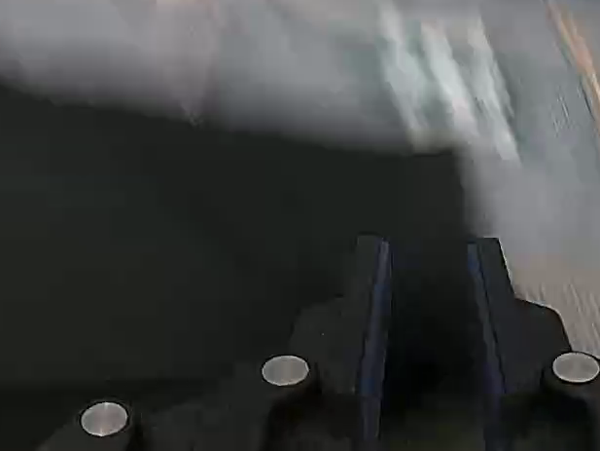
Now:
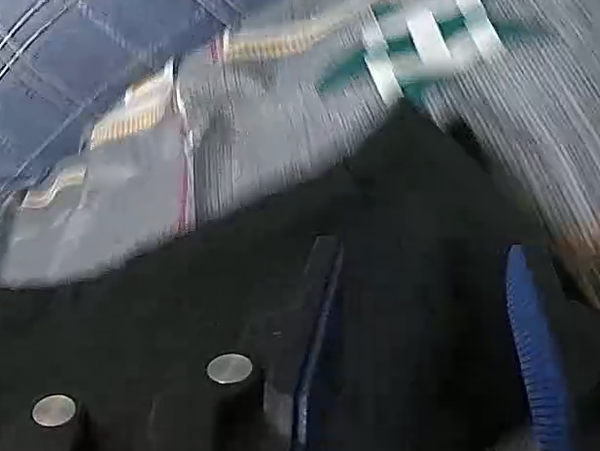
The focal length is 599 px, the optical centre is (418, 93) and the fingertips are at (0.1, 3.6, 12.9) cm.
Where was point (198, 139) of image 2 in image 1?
[217, 36]
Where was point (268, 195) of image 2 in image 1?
[280, 133]
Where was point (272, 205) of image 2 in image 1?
[282, 139]
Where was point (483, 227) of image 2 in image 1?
[454, 249]
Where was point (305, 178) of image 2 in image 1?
[318, 139]
